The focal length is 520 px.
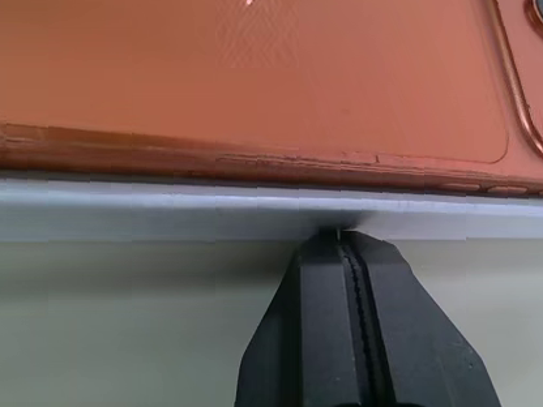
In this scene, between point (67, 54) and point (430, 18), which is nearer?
point (67, 54)

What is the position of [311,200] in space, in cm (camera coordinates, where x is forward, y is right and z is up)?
(8.4, 0.7, 0.1)

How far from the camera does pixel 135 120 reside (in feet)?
0.25

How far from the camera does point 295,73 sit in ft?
0.30

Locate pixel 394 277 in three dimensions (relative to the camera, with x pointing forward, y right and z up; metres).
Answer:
(0.075, 0.018, -0.011)

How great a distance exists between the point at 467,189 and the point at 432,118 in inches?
0.65

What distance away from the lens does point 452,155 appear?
3.92 inches

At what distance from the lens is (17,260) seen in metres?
0.08

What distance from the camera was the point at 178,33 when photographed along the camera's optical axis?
0.281ft

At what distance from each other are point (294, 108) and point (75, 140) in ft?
0.12

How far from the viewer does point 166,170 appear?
0.08m

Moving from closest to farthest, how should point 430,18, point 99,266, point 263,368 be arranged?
point 263,368 < point 99,266 < point 430,18

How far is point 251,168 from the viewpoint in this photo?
0.267ft

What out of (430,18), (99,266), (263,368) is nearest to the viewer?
(263,368)

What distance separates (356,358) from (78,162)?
0.05m

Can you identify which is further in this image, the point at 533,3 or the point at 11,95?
the point at 533,3

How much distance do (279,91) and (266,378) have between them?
1.90 inches

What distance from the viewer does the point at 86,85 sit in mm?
75

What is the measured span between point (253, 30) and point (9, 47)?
0.129 ft

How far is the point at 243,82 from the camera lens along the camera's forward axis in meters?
0.09

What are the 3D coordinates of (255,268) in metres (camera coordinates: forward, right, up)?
(0.092, -0.003, -0.012)
